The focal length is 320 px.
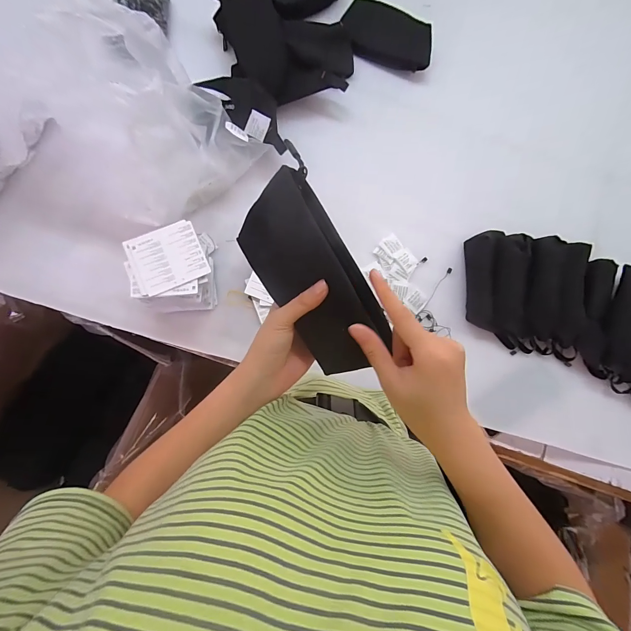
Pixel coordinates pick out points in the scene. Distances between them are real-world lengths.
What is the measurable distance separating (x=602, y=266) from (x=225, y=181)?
0.700 m

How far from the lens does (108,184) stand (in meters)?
0.545

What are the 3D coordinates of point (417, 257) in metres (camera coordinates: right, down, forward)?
(0.197, -0.112, 0.630)

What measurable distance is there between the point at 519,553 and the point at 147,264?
560 mm

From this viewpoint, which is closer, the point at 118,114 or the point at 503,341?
the point at 118,114

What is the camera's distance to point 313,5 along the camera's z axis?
657mm

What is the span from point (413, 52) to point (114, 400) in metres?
1.294

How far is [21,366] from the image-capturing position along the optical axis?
891 millimetres

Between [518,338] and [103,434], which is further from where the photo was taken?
[103,434]

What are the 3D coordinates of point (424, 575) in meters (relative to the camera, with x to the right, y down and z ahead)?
(0.066, 0.157, 0.196)

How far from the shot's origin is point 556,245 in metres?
0.588

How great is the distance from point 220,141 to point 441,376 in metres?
0.523

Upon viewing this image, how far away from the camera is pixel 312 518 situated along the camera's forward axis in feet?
0.697

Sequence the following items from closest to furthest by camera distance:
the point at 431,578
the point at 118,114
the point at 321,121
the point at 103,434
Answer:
the point at 431,578, the point at 118,114, the point at 321,121, the point at 103,434

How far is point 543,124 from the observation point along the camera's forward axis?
693mm

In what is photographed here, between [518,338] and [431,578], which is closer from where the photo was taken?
[431,578]

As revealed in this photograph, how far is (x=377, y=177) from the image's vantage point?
0.648m

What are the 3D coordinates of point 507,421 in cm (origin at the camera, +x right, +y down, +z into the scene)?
(36.3, 20.1, 61.4)

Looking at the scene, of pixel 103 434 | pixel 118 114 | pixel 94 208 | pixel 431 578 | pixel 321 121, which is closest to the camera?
pixel 431 578

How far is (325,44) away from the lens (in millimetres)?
611

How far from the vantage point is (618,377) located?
61.2 centimetres

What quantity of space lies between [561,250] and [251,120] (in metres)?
0.598

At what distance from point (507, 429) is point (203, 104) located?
2.568ft
